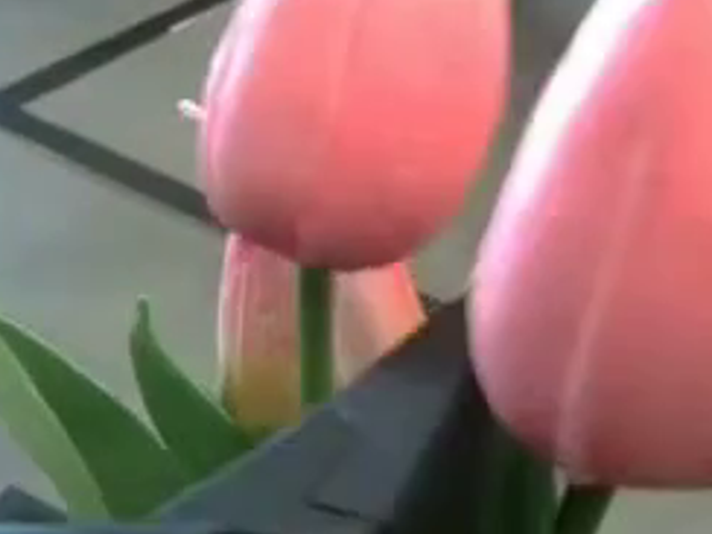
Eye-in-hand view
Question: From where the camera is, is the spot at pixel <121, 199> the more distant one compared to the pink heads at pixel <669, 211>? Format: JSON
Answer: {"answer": true}

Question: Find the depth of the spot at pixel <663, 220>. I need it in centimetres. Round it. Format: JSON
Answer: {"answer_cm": 7}

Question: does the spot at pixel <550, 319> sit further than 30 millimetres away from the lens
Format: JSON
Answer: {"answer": true}

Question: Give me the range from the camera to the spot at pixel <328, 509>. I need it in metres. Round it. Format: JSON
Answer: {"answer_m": 0.06}

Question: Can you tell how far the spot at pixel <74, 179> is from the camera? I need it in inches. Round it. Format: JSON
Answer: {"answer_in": 73}

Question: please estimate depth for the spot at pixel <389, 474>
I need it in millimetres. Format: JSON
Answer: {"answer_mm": 65}

